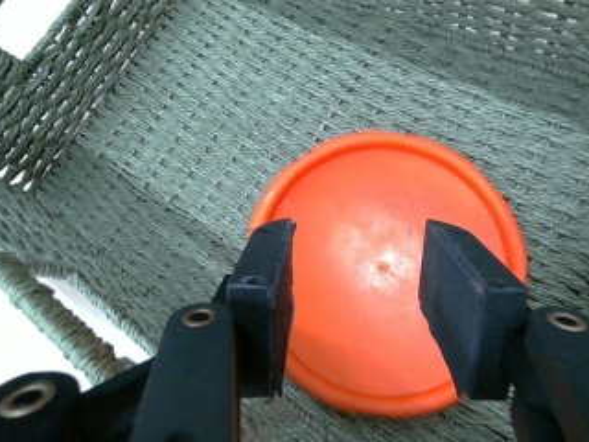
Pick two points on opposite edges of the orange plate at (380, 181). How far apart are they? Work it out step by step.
Real span ≈ 15.7 cm
Edges: (361, 133), (432, 411)
Span in the image = √((432 - 361)² + (411 - 133)²) = 287 px
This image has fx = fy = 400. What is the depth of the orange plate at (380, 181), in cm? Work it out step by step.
Depth = focal length × real span / span in the image = 400 × 15.7 / 287 = 21.9 cm
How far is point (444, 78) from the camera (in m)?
0.26
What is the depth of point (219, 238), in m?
0.27
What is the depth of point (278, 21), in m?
0.31
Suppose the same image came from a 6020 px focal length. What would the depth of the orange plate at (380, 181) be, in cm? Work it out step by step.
Depth = focal length × real span / span in the image = 6020 × 15.7 / 287 = 329.3 cm
